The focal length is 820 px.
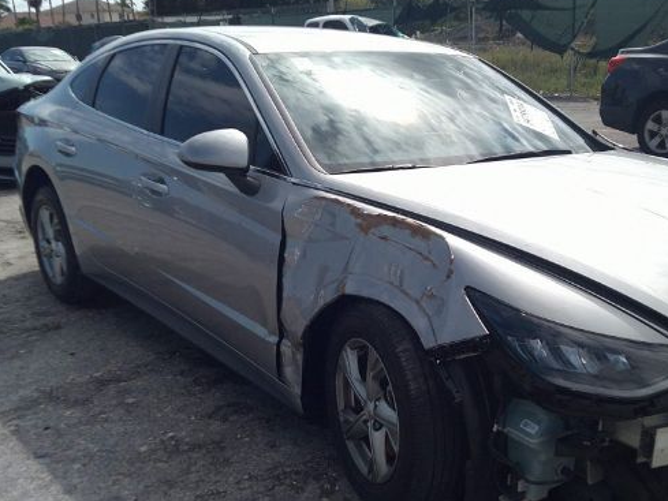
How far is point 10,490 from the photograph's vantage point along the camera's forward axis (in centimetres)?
306

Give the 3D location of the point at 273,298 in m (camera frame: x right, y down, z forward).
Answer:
(-0.22, 0.18, 3.03)

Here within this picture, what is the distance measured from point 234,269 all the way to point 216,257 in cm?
14

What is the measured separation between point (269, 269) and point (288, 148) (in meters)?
0.46

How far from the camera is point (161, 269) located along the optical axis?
3865 millimetres

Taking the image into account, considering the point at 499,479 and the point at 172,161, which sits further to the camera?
the point at 172,161

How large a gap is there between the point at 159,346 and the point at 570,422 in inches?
111

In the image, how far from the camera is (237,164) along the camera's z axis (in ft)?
9.94

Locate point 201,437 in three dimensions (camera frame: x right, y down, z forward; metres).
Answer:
(-0.55, 0.78, 3.37)

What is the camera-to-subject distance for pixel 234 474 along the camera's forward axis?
3062mm

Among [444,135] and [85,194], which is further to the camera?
[85,194]

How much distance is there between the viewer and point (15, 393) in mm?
3943

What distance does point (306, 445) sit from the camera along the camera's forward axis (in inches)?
128

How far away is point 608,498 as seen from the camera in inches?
86.1

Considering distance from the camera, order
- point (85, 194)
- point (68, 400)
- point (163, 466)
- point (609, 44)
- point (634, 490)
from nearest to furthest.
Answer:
point (634, 490) < point (163, 466) < point (68, 400) < point (85, 194) < point (609, 44)

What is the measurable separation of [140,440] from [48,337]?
157cm

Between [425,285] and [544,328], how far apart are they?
0.40m

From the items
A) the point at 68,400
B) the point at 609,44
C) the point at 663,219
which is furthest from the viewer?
the point at 609,44

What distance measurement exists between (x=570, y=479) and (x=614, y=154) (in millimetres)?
1891

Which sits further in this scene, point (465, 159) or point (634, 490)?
point (465, 159)

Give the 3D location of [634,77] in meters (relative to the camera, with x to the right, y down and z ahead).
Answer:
(3.38, -1.95, 9.16)

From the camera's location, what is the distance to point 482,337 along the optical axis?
2184 millimetres

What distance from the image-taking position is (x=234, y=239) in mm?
3251
